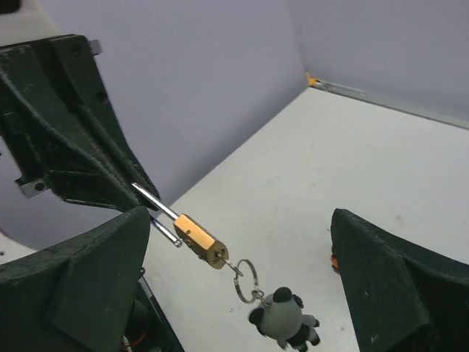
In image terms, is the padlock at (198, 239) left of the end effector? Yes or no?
yes
